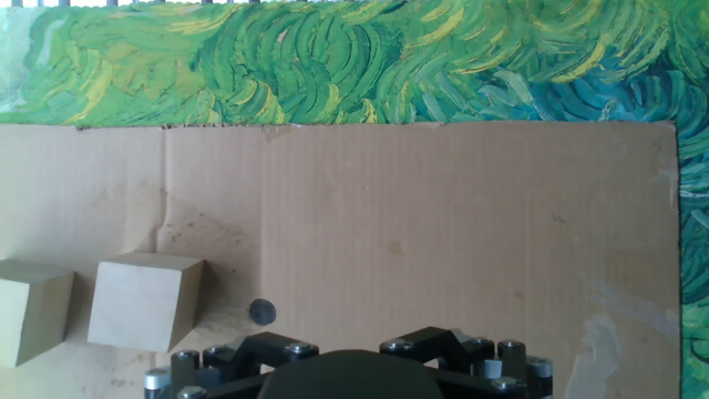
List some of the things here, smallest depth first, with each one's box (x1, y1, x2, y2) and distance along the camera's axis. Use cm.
1. wooden cube: [89, 253, 204, 352], 35.6 cm
2. wooden cube: [0, 259, 73, 367], 36.3 cm
3. black round disc: [249, 298, 276, 326], 41.7 cm
4. brown cardboard sheet: [0, 122, 680, 399], 42.3 cm

